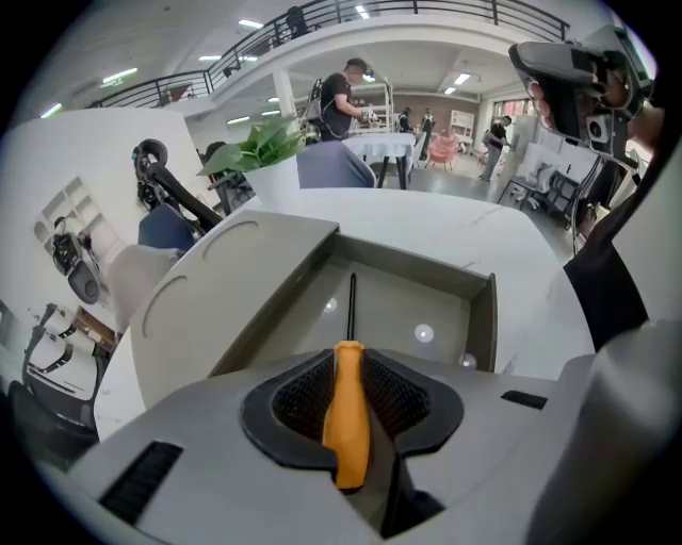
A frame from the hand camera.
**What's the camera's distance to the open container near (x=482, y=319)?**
9.9 centimetres.

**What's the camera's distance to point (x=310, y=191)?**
37.8 centimetres.

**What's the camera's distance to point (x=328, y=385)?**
8.6 centimetres.

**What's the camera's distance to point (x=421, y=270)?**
14.4 centimetres.

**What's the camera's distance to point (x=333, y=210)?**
29.4 centimetres.

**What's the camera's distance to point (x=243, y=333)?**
9.8 centimetres.

